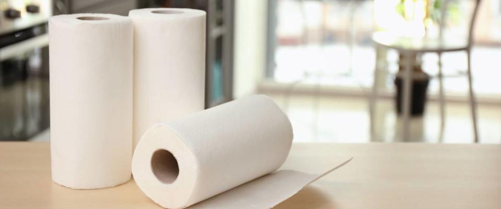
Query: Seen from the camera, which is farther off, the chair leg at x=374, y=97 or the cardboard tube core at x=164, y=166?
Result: the chair leg
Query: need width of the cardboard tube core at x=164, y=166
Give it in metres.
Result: 0.05 metres
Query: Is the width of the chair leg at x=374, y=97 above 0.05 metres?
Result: no
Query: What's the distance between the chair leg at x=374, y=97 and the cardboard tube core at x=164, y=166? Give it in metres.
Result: 2.90 metres
